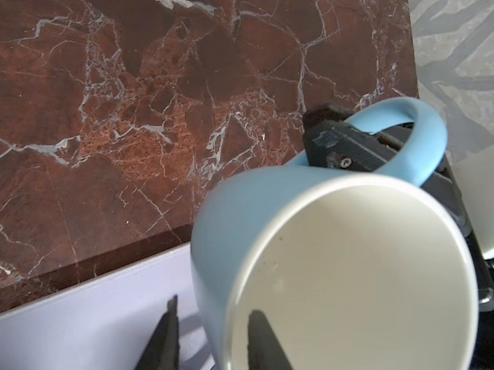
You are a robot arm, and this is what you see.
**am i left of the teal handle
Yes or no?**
Yes

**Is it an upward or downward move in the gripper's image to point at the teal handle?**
Up

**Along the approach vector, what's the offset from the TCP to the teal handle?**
0.030 meters

